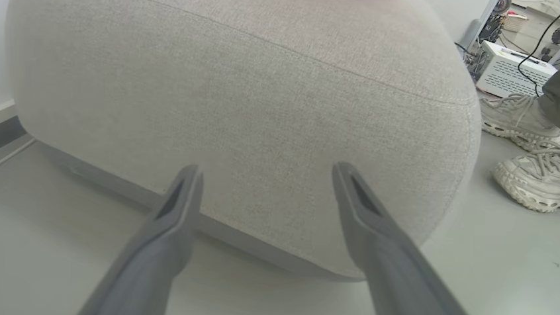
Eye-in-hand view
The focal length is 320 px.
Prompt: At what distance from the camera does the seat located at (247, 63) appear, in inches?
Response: roughly 11.6 inches

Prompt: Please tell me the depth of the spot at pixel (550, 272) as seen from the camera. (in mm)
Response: roughly 626 millimetres

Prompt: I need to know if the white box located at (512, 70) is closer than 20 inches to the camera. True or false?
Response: false

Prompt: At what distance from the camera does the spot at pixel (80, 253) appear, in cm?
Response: roughly 44.0 centimetres

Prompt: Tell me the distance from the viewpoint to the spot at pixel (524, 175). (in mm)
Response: roughly 762 millimetres

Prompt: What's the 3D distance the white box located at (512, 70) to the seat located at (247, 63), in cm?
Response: roughly 130.1 centimetres

